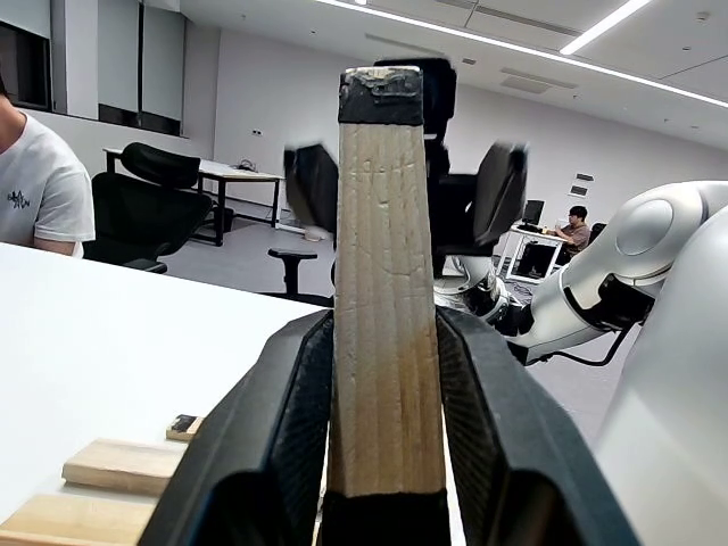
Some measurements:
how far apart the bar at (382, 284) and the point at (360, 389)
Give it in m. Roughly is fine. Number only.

0.03

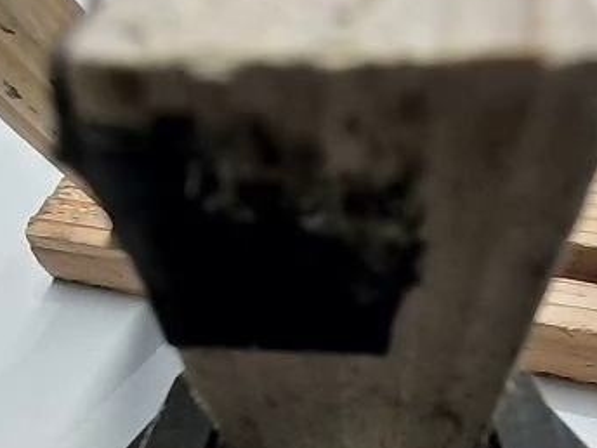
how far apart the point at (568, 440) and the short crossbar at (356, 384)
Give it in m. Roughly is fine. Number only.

0.03

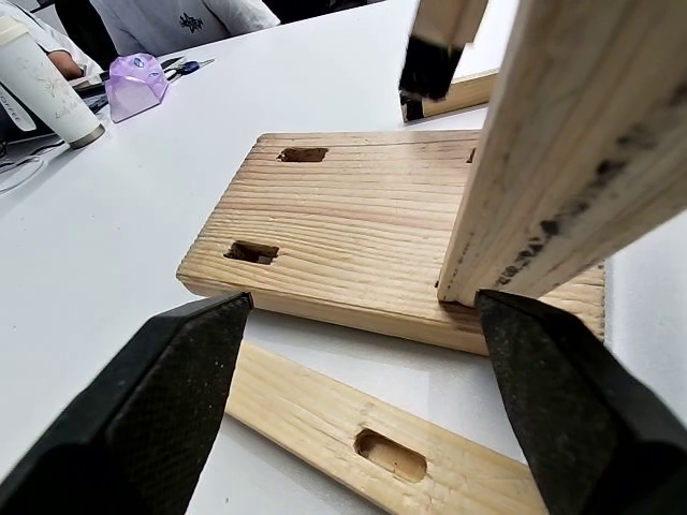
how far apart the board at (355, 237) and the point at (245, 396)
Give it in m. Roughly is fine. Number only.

0.10

